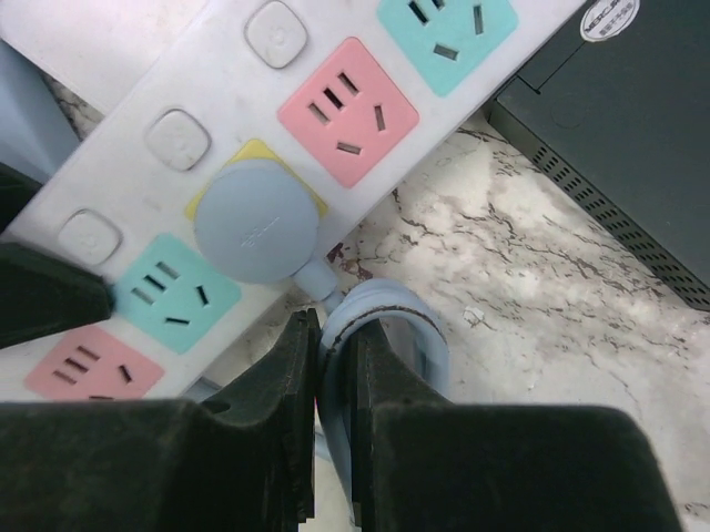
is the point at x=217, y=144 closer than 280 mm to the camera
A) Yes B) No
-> A) Yes
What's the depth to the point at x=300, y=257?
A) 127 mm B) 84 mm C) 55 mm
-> A) 127 mm
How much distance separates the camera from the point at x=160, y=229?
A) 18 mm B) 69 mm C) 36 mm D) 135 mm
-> D) 135 mm
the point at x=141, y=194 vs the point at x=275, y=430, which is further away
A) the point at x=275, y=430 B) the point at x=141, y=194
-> B) the point at x=141, y=194
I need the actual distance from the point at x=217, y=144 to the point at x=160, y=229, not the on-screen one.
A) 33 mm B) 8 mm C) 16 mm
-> A) 33 mm
